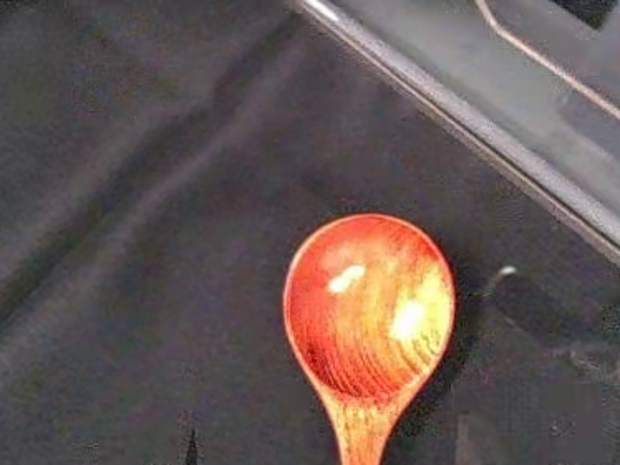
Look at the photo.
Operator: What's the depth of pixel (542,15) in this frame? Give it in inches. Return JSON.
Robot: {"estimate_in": 11.0}
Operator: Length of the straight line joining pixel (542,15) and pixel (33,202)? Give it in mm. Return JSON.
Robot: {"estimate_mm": 233}
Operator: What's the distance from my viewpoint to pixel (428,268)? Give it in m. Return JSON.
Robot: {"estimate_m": 0.241}
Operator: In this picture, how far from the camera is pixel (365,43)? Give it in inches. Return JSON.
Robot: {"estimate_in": 10.7}
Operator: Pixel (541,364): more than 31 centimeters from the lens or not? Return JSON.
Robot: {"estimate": false}
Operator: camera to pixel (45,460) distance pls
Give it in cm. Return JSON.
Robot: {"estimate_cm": 24.9}
